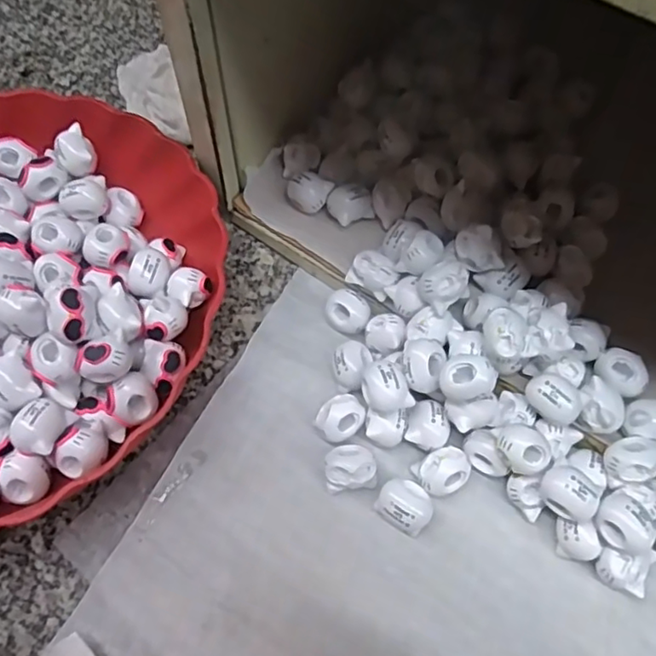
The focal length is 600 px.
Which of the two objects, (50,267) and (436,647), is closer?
(436,647)

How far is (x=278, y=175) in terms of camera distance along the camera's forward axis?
1.182 ft

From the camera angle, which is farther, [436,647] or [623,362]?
[623,362]

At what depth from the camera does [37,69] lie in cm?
44.2

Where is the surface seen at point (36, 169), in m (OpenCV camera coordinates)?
(-0.163, -0.089, 0.337)

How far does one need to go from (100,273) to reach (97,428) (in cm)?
8.2

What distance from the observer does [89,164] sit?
35.3 cm

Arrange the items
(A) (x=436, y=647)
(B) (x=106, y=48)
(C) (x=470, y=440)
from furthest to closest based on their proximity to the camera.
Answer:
(B) (x=106, y=48) → (C) (x=470, y=440) → (A) (x=436, y=647)

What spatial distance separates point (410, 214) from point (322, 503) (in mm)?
165

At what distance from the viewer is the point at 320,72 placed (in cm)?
35.7

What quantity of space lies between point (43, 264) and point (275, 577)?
0.634 feet

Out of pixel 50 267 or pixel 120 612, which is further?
pixel 50 267

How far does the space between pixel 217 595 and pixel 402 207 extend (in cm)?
22.1

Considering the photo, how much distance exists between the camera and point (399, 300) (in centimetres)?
31.3

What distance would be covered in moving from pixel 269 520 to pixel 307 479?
0.088 feet

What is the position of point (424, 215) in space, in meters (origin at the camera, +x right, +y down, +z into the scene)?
(0.054, -0.063, 0.336)

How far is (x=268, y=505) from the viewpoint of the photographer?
0.29 m

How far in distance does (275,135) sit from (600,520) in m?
0.26

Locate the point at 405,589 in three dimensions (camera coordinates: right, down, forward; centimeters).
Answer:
(3.6, 11.9, 27.5)

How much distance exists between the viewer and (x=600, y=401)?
28.5cm

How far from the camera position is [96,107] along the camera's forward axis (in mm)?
350

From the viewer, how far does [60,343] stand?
282 millimetres

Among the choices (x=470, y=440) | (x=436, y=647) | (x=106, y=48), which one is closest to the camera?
(x=436, y=647)
